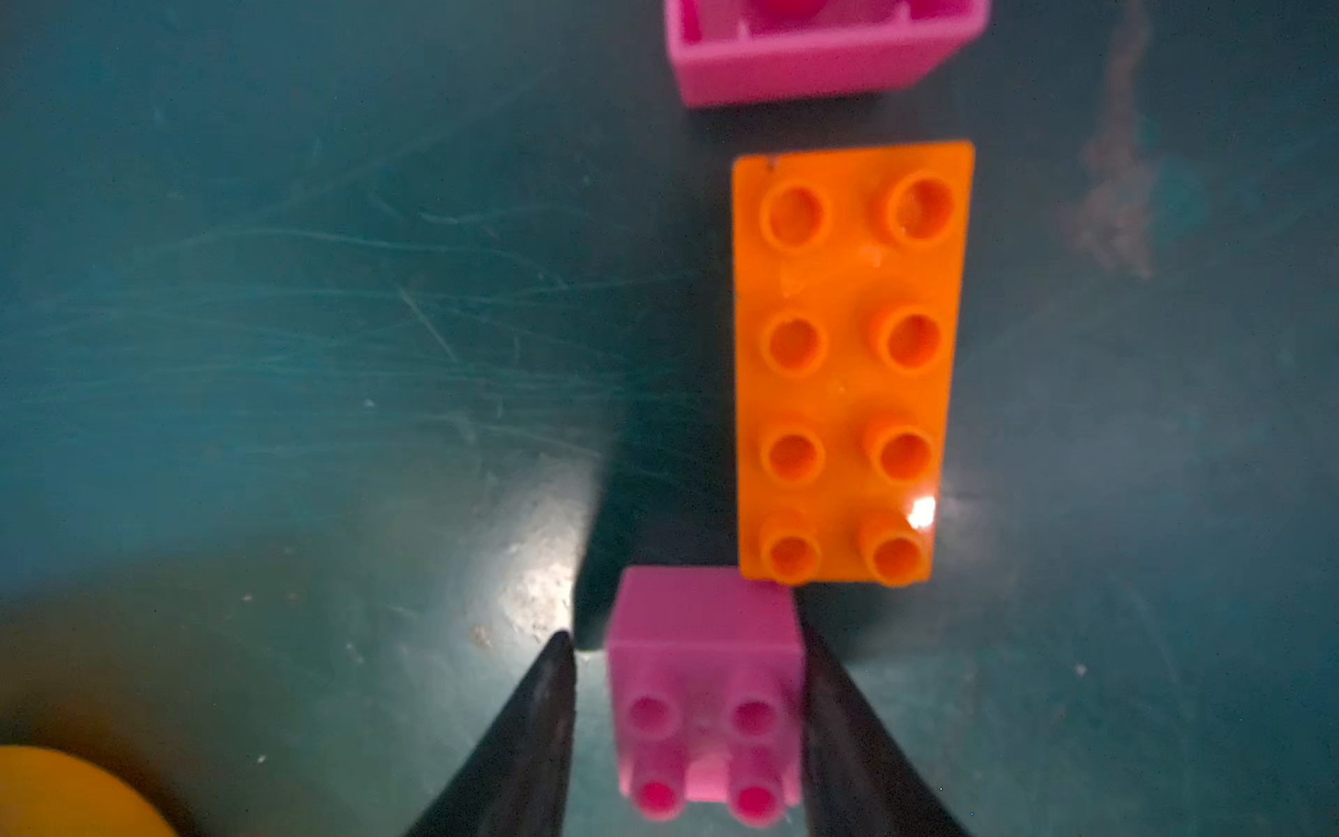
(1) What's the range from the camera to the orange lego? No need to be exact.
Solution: It's about 6 cm away.
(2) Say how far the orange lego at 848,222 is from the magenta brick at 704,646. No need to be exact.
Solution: It comes to 6 cm.
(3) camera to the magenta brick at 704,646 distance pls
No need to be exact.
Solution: It's 7 cm away.
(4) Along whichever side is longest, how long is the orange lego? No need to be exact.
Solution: 6 cm.
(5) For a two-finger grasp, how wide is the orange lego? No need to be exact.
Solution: 3 cm
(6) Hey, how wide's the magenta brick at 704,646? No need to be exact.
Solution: 3 cm
